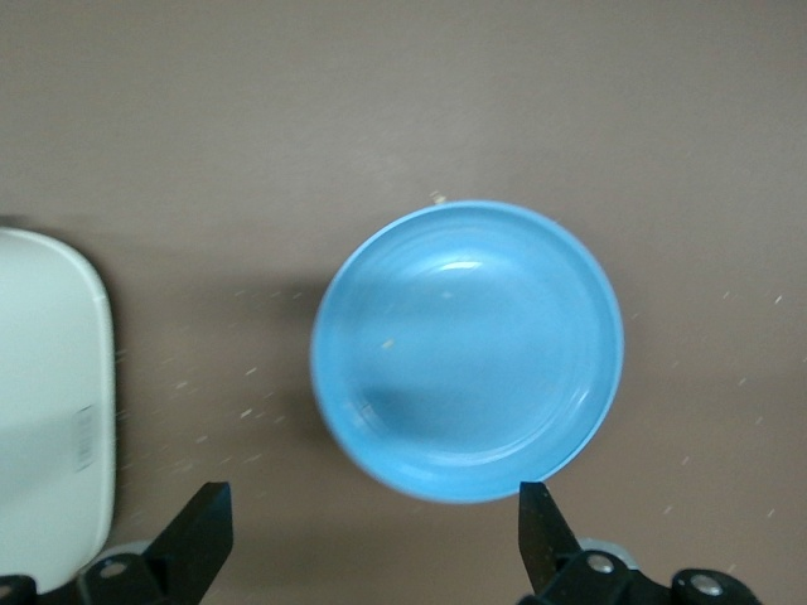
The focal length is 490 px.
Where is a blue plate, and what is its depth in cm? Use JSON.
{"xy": [465, 348], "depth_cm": 33.3}
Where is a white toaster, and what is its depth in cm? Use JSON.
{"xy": [49, 403], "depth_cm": 25.3}
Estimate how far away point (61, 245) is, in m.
0.294
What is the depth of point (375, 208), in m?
0.320
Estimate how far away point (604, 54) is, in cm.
31.2
